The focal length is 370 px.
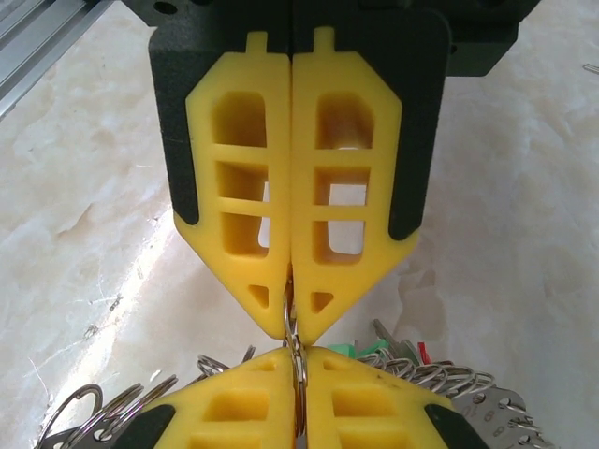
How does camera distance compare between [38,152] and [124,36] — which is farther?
[124,36]

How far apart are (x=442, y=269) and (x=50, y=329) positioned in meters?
0.206

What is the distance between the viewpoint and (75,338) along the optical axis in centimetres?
17.5

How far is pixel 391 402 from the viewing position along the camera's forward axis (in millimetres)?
68

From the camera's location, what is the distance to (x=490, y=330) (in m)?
0.195

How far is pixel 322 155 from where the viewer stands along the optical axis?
68mm

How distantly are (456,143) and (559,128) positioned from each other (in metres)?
0.087

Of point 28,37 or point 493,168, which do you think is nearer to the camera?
point 493,168

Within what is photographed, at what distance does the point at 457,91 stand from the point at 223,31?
0.264 meters

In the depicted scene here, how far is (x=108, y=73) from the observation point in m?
0.256

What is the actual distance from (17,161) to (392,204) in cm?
24.0

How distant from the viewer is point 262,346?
0.181 m

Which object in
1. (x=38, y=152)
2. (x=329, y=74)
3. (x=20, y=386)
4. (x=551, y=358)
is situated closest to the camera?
(x=329, y=74)

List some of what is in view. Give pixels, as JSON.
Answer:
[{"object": "keyring", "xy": [294, 323]}]

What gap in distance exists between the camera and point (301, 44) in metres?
0.062

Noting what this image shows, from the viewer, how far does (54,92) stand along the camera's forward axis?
0.801ft

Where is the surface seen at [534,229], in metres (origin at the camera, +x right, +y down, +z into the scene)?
(0.146, 0.001, 0.227)

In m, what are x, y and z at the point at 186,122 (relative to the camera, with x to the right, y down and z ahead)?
(-0.021, -0.020, 0.070)
